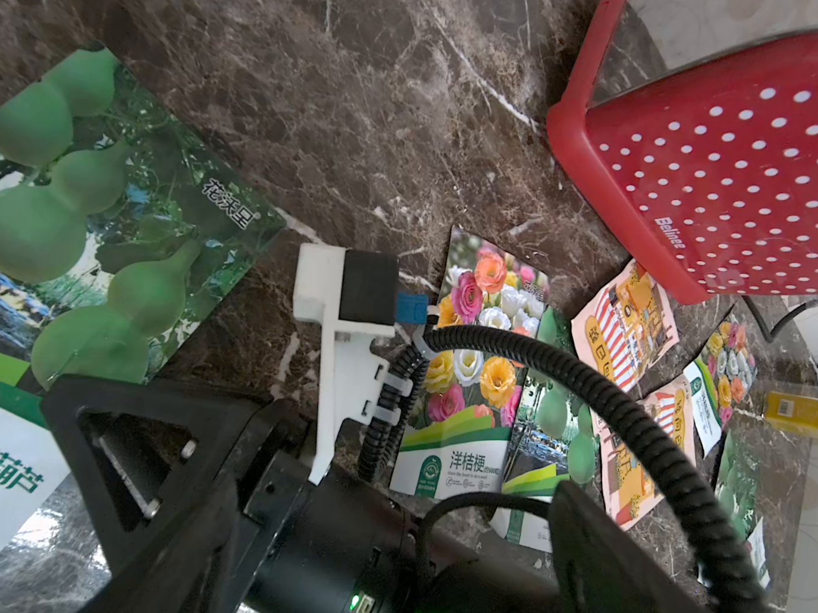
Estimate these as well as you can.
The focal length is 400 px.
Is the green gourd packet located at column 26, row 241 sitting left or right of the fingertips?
Looks like left.
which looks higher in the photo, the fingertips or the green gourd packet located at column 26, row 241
The green gourd packet located at column 26, row 241 is higher in the photo.
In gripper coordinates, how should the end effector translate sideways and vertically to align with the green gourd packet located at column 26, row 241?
It's 15.2 cm to the left and 2.5 cm up in the gripper's frame.
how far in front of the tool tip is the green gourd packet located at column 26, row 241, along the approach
The green gourd packet located at column 26, row 241: 9.5 cm.
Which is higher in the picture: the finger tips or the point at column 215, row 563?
In the picture, the finger tips appear higher than the point at column 215, row 563.
